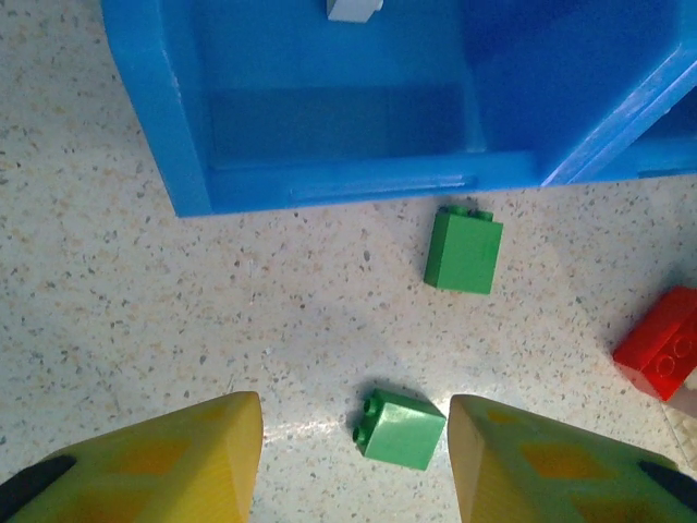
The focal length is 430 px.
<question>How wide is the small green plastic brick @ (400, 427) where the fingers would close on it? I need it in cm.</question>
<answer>roughly 4.1 cm</answer>
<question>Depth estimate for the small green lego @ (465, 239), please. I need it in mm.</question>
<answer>roughly 214 mm</answer>
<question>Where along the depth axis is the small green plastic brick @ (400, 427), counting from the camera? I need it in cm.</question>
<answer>roughly 21.8 cm</answer>
